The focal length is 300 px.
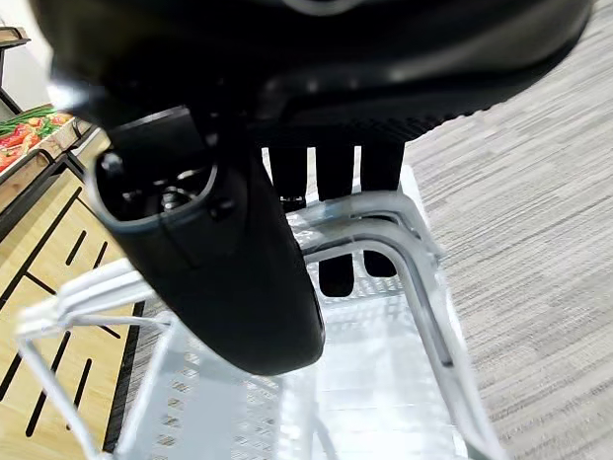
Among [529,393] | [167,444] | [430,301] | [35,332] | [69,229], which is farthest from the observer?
[69,229]

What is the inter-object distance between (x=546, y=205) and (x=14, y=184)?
1.609 meters

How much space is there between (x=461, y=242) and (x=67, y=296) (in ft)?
3.284

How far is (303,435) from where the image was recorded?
0.348 meters

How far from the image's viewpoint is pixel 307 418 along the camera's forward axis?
346mm

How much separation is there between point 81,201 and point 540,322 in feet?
5.164

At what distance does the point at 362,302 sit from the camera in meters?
0.390

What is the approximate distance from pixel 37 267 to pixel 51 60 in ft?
3.629

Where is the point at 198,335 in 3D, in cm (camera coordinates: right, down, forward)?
(-2.6, 2.5, 7.1)

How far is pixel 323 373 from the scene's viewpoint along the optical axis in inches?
13.91

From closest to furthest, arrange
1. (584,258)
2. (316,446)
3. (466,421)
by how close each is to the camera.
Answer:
(466,421) → (316,446) → (584,258)

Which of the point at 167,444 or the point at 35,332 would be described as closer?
the point at 35,332

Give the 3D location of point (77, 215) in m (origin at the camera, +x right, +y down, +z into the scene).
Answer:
(-0.872, -0.054, 1.141)

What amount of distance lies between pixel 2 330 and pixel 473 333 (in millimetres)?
1135

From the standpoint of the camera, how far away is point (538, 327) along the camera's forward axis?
680 mm

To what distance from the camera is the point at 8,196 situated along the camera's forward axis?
2.821ft

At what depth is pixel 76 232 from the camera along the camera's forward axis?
1.095m

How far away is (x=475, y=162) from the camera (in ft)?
3.955

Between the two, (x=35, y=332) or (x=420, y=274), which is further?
(x=35, y=332)

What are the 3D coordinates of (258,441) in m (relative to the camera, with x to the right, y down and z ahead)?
(-0.054, 0.238, 0.327)

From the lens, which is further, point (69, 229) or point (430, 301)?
point (69, 229)

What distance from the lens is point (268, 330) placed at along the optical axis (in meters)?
0.072
